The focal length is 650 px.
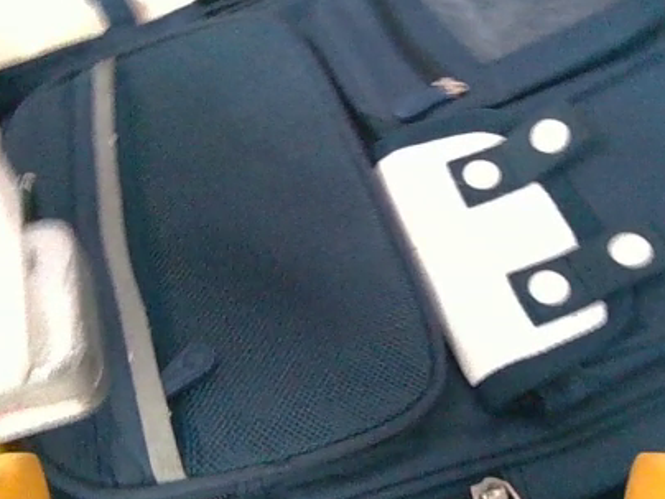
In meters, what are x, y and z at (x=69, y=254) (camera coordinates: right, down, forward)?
(-0.061, 0.001, 0.149)

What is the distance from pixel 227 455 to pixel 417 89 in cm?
19.2

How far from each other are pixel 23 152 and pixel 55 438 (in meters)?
0.146

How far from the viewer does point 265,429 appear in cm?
20.9

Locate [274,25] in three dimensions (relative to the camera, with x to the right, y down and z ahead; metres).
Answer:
(-0.030, -0.117, 0.336)

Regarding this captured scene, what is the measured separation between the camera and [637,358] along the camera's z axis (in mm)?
223

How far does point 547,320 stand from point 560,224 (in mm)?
45

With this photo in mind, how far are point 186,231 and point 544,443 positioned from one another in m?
0.156

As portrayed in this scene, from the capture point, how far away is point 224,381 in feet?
0.727

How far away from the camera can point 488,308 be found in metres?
0.241

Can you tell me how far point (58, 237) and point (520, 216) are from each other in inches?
7.08

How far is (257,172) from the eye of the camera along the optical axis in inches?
10.96

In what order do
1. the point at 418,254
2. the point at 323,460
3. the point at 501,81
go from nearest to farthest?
the point at 323,460 < the point at 418,254 < the point at 501,81

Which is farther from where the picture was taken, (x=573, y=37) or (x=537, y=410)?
(x=573, y=37)

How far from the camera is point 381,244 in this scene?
250mm

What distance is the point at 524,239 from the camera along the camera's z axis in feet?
0.841

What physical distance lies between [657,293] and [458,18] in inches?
6.88

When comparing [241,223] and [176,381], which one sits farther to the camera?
[241,223]

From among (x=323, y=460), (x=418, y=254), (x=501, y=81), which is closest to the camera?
(x=323, y=460)

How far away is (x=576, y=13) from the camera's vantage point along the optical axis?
0.326 meters

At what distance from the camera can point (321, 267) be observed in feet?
0.802

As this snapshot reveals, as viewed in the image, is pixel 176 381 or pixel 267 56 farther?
pixel 267 56

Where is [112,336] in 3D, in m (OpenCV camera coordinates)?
(-0.078, 0.031, 0.231)
